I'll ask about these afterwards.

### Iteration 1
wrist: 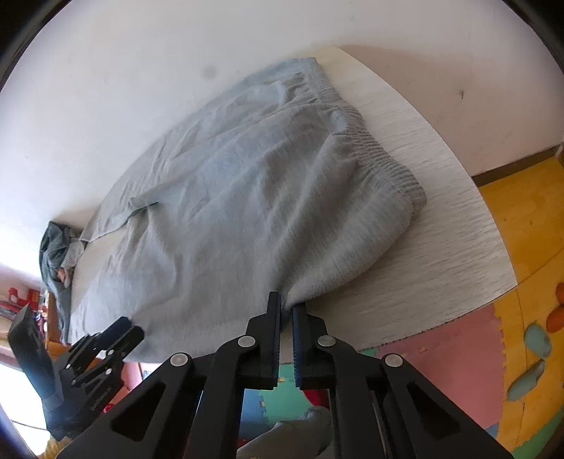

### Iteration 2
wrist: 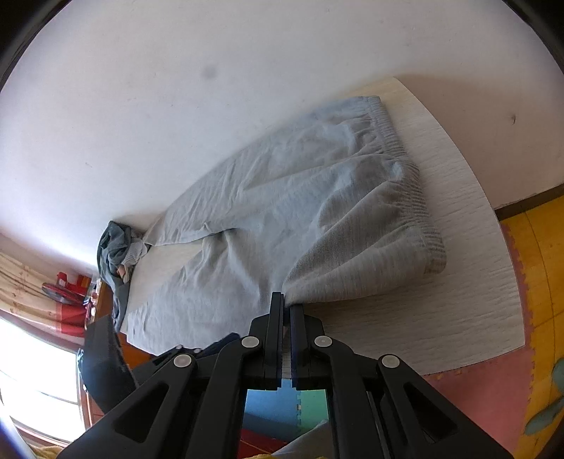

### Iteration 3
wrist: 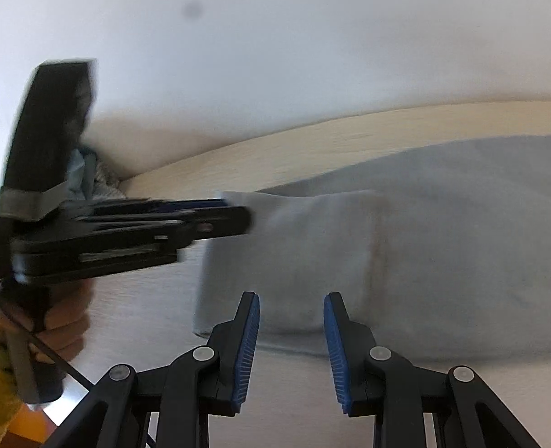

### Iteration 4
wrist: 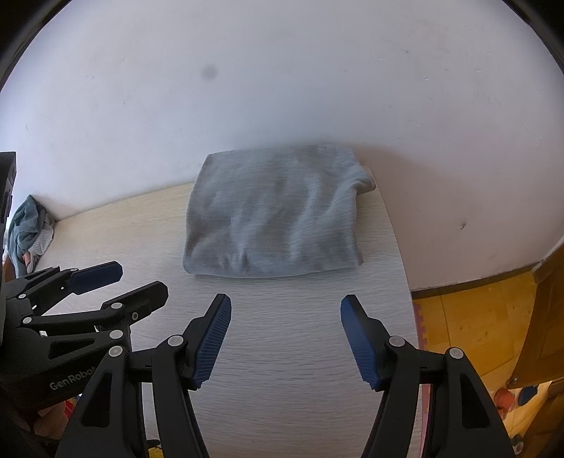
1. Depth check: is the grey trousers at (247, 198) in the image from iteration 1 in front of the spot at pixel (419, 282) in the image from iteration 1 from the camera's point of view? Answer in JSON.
{"estimate": false}
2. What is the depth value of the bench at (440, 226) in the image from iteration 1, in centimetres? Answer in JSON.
{"estimate_cm": 10.6}
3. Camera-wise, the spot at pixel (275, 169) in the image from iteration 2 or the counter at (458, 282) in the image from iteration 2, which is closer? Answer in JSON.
{"estimate": "counter at (458, 282) in the image from iteration 2"}
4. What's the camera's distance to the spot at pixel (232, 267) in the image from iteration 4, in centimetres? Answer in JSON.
{"estimate_cm": 23.0}
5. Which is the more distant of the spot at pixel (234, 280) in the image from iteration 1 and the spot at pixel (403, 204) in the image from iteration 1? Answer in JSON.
{"estimate": "spot at pixel (234, 280) in the image from iteration 1"}
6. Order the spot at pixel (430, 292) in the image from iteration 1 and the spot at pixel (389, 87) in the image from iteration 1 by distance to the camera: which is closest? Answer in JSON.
{"estimate": "spot at pixel (430, 292) in the image from iteration 1"}
